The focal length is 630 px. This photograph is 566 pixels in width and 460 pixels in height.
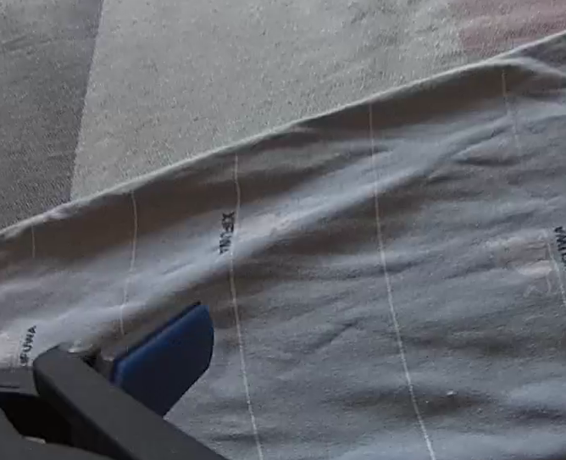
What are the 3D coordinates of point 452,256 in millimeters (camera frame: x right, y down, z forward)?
(55, 9, 202)

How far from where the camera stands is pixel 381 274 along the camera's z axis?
0.205 metres

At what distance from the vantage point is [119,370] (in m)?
0.106

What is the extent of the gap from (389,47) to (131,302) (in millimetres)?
146

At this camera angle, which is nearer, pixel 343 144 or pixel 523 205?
pixel 523 205

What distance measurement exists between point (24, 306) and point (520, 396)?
180 millimetres

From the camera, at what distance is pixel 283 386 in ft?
0.641

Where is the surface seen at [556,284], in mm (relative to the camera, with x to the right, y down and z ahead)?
(86, 19, 188)

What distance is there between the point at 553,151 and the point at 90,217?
17.6cm

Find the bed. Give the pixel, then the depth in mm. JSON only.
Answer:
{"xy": [1, 25], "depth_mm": 326}

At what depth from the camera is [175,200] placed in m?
0.234

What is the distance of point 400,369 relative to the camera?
0.621 ft

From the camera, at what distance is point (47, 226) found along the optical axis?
0.792ft

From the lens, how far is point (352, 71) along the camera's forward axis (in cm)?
25.3

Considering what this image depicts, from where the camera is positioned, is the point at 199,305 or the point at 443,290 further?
the point at 443,290

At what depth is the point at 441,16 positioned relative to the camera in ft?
0.853

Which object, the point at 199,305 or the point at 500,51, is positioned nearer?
the point at 199,305

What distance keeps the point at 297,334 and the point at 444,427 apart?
5.5 centimetres
